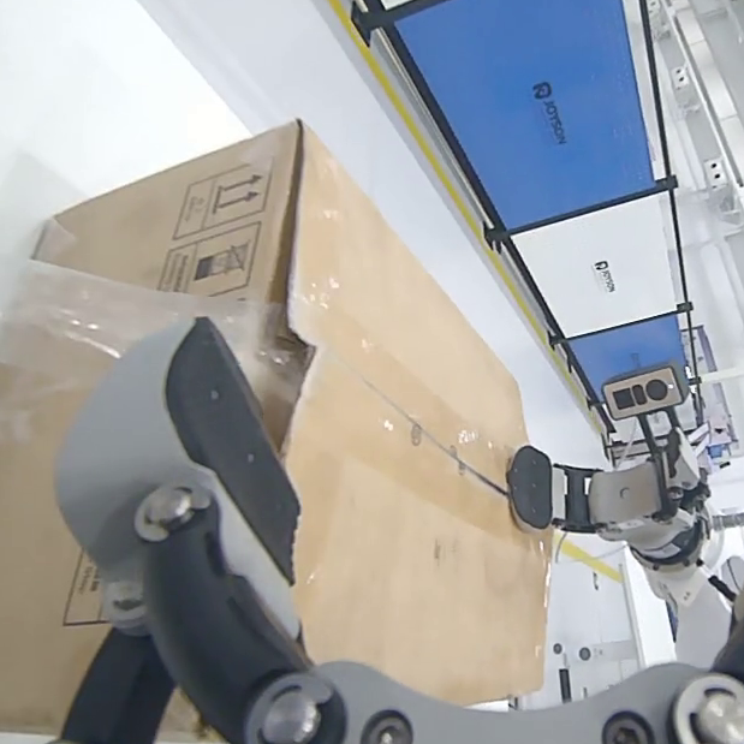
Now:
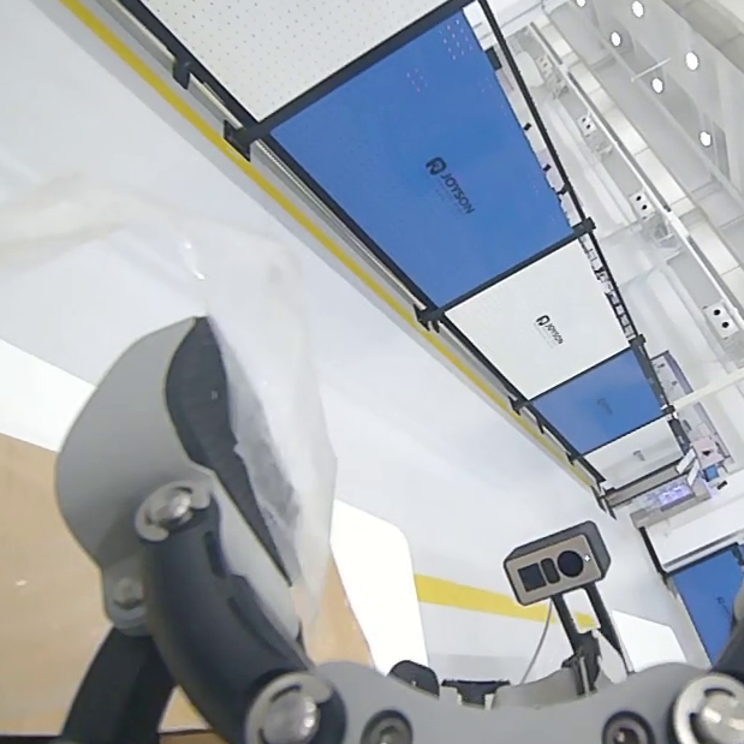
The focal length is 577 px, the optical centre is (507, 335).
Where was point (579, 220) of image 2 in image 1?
[664, 176]
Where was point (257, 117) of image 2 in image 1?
[386, 4]
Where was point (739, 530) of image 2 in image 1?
[731, 509]
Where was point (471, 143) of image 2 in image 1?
[582, 76]
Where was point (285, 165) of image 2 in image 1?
[399, 58]
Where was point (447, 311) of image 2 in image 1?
[514, 235]
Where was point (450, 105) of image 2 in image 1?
[572, 32]
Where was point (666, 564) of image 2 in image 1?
hidden
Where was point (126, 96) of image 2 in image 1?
out of view
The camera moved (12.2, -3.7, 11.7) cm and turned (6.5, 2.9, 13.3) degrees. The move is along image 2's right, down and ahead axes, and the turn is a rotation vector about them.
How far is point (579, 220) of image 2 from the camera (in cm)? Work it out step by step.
Match in image 1: (664, 176)
Lens distortion: small
With the camera's turn undone = (664, 176) rotated by (-6.5, -2.9, -13.3) degrees = (598, 218)
Disparity in x = 598 - 579 = 19 px
Pixels from centre = 598 - 507 = 91 px
Depth = (focal length * move right - pixels from centre * move ahead) / disparity = (577 * 12.2 - 91 * 11.7) / 19 = (7039.4 - 1064.7) / 19 = 5974.7 / 19 = 314.5 cm
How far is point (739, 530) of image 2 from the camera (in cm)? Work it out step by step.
Match in image 1: (731, 509)
Lens distortion: small
With the camera's turn undone = (731, 509) rotated by (-6.5, -2.9, -13.3) degrees = (747, 523)
Disparity in x = 747 - 739 = 8 px, too small to triangulate
Depth by eye ~ 557.3 cm
